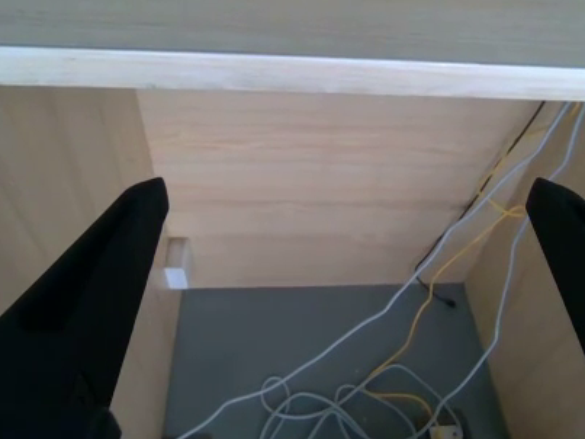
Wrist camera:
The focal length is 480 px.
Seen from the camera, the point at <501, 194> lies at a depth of 97.0 cm.
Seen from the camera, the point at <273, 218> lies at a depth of 101.9 cm.
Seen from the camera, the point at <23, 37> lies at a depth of 18.4 cm.
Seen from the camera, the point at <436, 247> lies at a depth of 111.8 cm.
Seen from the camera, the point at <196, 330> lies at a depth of 114.1 cm.
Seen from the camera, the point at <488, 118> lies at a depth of 84.9 cm.
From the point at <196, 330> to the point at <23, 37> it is 101.7 cm.
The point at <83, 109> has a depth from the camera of 56.1 cm.
